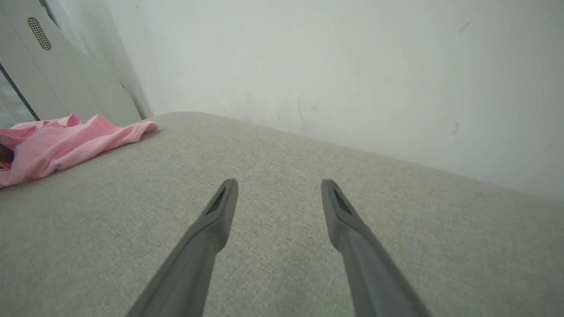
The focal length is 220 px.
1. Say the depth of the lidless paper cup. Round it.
There isn't a lidless paper cup in this view.
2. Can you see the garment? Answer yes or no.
yes
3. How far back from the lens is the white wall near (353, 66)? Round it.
approximately 34 cm
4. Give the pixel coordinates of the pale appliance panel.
(57, 66)
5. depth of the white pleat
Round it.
I can't spot any white pleat.
